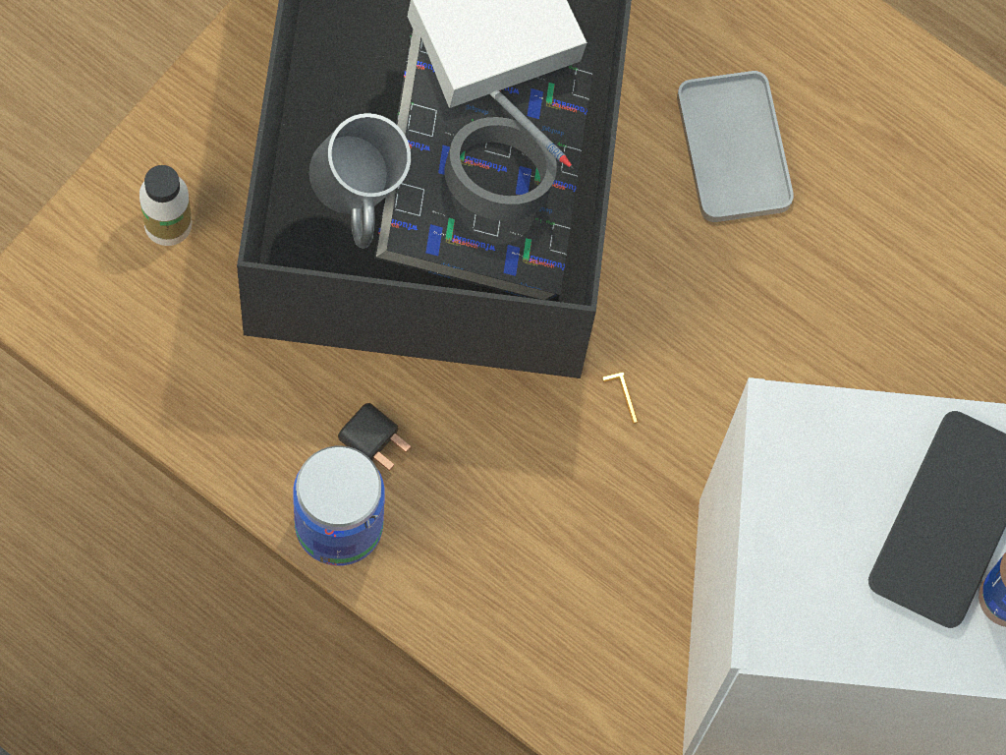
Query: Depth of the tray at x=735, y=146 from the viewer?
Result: Roughly 2.66 metres from the viewpoint.
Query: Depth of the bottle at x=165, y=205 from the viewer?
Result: Roughly 2.53 metres from the viewpoint.
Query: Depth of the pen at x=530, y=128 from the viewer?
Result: Roughly 2.50 metres from the viewpoint.
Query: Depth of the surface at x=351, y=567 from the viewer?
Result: Roughly 2.51 metres from the viewpoint.
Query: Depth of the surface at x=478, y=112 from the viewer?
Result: Roughly 2.54 metres from the viewpoint.
